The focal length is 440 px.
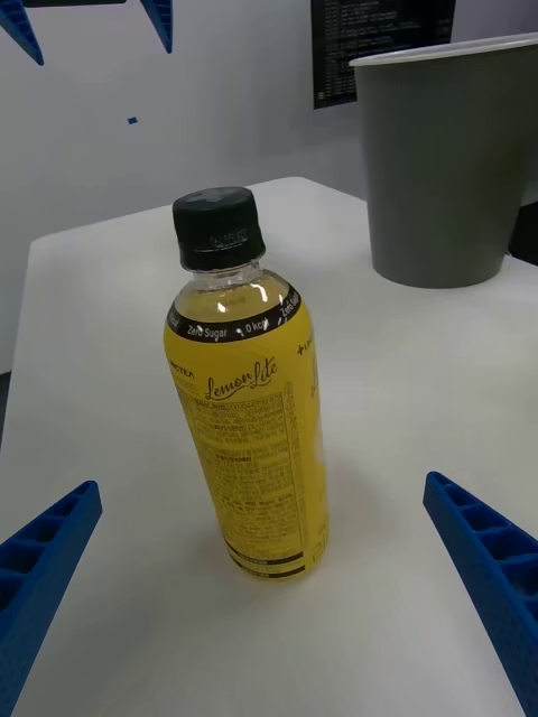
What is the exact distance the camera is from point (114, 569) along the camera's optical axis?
0.263 m

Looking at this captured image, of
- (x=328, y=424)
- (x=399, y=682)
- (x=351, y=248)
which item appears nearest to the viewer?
(x=399, y=682)

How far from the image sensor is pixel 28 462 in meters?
0.348

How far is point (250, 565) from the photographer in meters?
0.241

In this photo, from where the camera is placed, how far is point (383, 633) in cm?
22.0

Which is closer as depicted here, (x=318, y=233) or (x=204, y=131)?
(x=318, y=233)

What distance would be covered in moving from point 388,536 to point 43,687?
19.8 cm

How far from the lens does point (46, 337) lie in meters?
0.521

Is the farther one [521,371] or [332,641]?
[521,371]

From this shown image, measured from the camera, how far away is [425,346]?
1.385 ft

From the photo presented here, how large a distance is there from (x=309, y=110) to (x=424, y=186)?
1688 millimetres

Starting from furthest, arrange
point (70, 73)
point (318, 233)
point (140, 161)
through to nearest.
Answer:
point (140, 161), point (70, 73), point (318, 233)

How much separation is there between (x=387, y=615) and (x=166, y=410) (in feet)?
0.777

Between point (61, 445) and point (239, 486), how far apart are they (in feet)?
0.744

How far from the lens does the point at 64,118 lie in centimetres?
151.5

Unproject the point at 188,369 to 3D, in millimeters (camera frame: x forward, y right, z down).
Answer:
(168, -29, 3)

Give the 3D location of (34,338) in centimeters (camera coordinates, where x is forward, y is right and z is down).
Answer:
(52.4, -27.6, -2.8)

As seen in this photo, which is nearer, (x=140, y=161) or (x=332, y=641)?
(x=332, y=641)

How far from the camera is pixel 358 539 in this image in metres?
0.266

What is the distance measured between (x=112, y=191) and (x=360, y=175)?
3.825ft

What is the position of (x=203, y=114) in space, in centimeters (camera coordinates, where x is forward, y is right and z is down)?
(170.0, -23.8, -96.4)

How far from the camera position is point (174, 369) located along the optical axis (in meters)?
0.176

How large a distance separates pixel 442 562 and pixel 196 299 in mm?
204
